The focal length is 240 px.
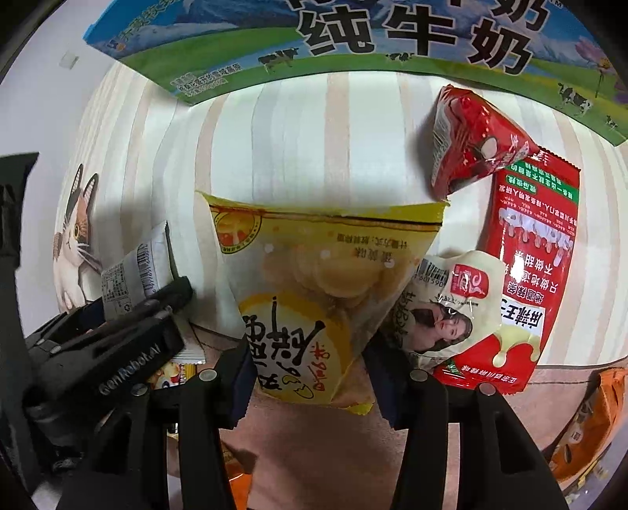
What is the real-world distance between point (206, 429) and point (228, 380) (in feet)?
0.084

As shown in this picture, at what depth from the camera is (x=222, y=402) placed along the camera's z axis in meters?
0.067

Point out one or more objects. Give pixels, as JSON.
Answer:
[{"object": "yellow bag", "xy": [325, 298]}, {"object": "milk box", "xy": [393, 42]}, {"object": "cat", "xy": [76, 235]}]

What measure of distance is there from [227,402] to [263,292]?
0.040 meters

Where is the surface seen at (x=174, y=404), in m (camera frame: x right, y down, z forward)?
(-0.047, 0.047, 0.062)

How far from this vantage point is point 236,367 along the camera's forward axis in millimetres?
82

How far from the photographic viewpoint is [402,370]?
0.077 meters

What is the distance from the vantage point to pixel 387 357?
8.4cm

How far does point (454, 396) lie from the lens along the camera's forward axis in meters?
0.064

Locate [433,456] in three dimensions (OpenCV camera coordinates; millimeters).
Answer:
(30, 48, 40)

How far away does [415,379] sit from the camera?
71mm

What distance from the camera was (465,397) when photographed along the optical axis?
0.062 metres

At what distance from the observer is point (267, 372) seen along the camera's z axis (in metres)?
0.091
